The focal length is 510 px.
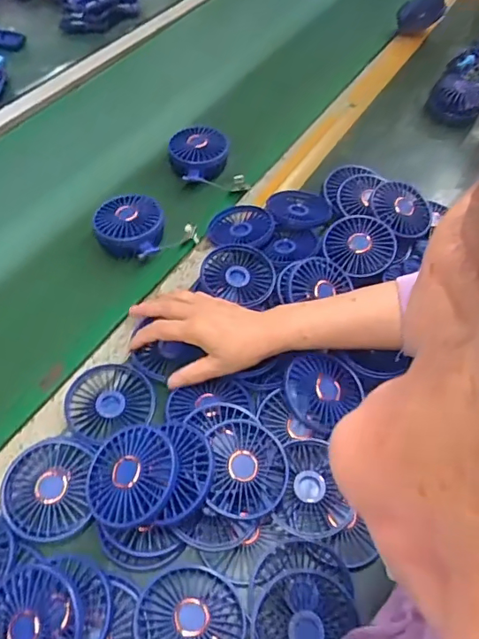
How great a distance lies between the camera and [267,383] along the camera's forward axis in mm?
532

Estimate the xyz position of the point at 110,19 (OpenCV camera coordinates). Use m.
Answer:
(-0.250, -0.581, 0.983)

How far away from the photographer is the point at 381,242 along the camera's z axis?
0.626 m

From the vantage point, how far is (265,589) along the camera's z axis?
43.2 centimetres

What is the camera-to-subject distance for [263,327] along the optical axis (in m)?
0.507

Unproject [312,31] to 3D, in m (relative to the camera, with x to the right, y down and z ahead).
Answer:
(0.164, -0.647, 1.139)

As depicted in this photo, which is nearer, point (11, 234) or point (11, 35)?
point (11, 234)

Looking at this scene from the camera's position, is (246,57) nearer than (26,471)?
No

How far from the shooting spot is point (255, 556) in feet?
1.473

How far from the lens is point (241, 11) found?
1.100 meters

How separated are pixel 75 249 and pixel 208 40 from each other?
2.172 ft

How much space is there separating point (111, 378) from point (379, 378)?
0.285m

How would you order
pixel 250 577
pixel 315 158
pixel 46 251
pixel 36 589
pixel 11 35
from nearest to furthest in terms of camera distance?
pixel 36 589
pixel 250 577
pixel 46 251
pixel 315 158
pixel 11 35

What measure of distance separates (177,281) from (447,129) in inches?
21.12

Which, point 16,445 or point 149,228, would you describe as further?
point 149,228

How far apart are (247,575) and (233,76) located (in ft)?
3.443

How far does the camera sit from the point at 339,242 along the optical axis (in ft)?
2.031

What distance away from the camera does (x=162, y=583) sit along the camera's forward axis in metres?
0.424

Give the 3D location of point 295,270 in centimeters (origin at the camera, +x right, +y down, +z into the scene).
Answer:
(6.6, -5.8, 59.4)

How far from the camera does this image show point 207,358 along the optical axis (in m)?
0.514

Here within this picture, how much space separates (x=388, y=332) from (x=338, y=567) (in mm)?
224

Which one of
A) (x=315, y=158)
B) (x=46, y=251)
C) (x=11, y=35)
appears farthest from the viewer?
(x=11, y=35)

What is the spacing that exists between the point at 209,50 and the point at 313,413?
0.917m
